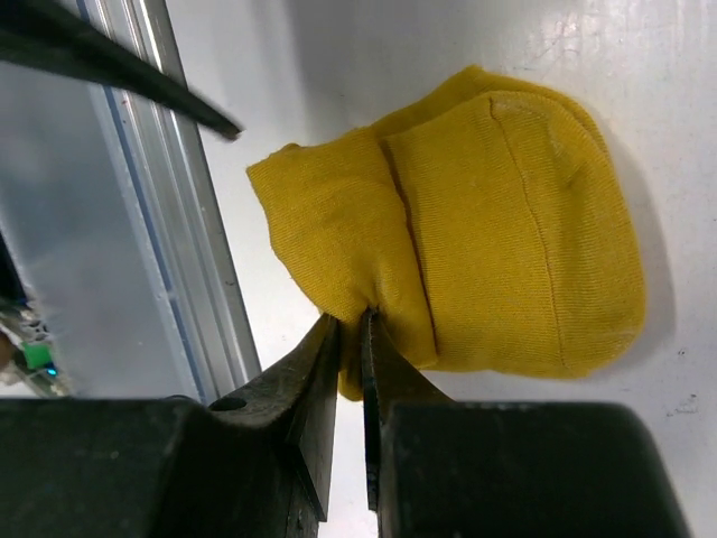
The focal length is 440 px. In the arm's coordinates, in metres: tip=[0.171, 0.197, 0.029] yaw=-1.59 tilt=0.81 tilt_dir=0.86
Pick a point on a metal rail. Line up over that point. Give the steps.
Metal rail: pixel (168, 224)
Where the gripper would land: (392, 297)
Gap right in the image ≈ -0.165 m
Gap up in the image ≈ -0.003 m
Image right, in the arm's axes = (cos(yaw), sin(yaw)) = (cos(-1.59), sin(-1.59)) = (-0.019, -1.000)
Image up, in the arm's axes = (-sin(yaw), cos(yaw)) = (1.000, -0.019)
Move = gap right * image right + gap up * image up = -0.165 * (-0.019, -1.000) + (-0.003) * (1.000, -0.019) = (0.000, 0.165) m
New position = tip + move = (0.171, 0.197) + (0.000, 0.165) = (0.171, 0.362) m
Distance to move = sqrt(0.000^2 + 0.165^2) = 0.165 m
Already lined up (within 0.02 m)? 0.165 >= 0.02, so no
